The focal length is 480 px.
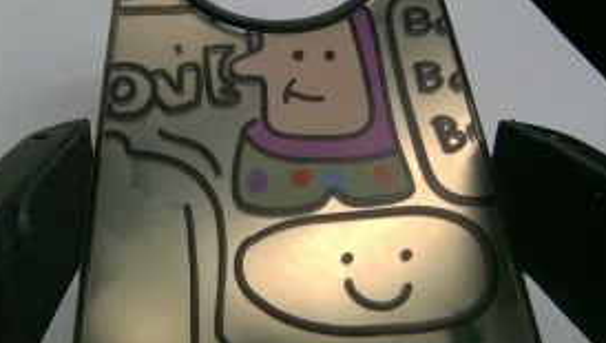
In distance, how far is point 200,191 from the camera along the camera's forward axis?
0.081 metres

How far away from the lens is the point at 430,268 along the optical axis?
0.083 metres

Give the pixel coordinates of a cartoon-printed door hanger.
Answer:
(304, 195)

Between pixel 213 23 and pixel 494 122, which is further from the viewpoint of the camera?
pixel 494 122

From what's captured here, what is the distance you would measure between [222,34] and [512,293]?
2.68 inches

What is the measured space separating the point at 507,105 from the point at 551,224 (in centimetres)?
21.0

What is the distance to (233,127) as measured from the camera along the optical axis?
0.085 m

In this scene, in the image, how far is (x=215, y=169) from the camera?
82 mm

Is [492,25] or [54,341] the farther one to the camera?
[492,25]

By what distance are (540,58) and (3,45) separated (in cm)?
29.9

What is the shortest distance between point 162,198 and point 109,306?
0.062ft

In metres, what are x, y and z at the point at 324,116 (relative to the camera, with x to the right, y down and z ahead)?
(0.004, -0.010, 0.088)

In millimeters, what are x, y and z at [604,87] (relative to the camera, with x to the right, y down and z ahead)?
(191, -55, 329)

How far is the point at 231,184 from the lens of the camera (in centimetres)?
8.1

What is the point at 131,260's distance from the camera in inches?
2.97

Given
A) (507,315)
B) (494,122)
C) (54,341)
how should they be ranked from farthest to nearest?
(494,122) > (54,341) > (507,315)

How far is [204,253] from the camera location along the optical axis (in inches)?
3.02

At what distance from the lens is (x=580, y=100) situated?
1.020 feet
